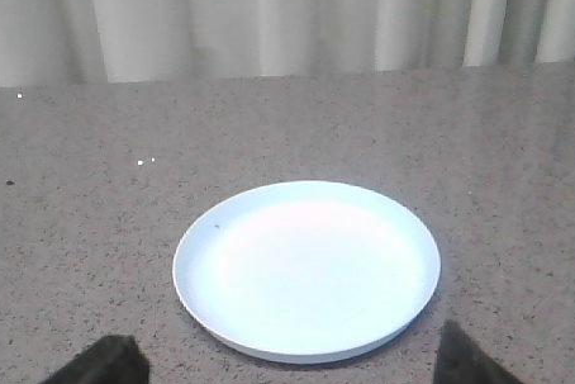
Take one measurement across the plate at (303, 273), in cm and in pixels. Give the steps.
True size ≈ 17.9 cm
Edges: (172, 272), (438, 272)
Size in pixels = 438 - 172 = 266 px
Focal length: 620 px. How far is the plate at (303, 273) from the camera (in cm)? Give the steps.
Depth = focal length · true size / size in pixels = 620 · 17.9 / 266 = 41.7 cm
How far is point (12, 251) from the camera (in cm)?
48.1
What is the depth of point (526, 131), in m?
0.587
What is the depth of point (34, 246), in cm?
48.5
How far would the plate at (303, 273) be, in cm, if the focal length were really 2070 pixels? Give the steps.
Depth = focal length · true size / size in pixels = 2070 · 17.9 / 266 = 139.3 cm
